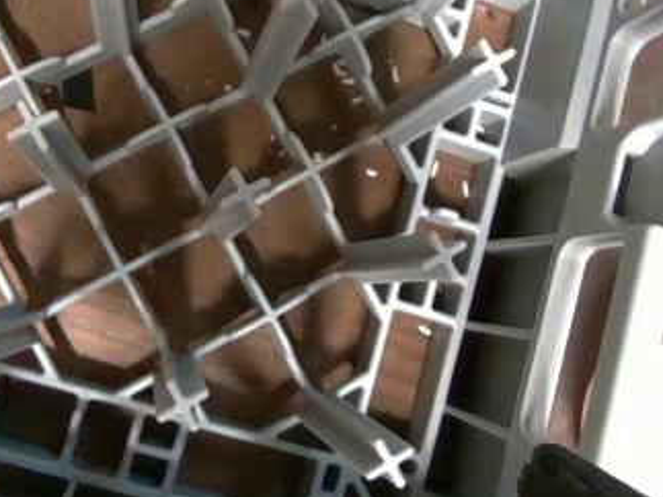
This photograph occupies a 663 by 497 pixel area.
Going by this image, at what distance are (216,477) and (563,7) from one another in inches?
8.50

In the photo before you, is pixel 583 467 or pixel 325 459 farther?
pixel 325 459

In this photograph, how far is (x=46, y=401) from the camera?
0.749 ft

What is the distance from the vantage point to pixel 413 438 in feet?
0.852

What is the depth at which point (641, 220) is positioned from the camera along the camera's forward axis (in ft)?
0.645

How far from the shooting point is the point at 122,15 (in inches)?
7.90

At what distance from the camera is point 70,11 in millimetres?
239

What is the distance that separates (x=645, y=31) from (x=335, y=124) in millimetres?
107

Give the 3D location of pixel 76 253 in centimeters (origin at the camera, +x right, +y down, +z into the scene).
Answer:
(-9.3, 0.2, 23.5)

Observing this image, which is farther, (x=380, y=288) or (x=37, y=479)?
(x=380, y=288)

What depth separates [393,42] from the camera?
271 mm

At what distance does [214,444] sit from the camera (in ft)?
0.803

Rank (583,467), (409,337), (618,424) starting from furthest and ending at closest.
1. (409,337)
2. (618,424)
3. (583,467)

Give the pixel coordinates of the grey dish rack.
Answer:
(200,218)

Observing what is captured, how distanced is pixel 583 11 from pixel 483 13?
4.7cm

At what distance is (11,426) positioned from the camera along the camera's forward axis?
22.5 cm

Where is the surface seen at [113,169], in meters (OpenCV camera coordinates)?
(-0.081, -0.029, 0.239)

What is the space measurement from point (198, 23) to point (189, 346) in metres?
0.122
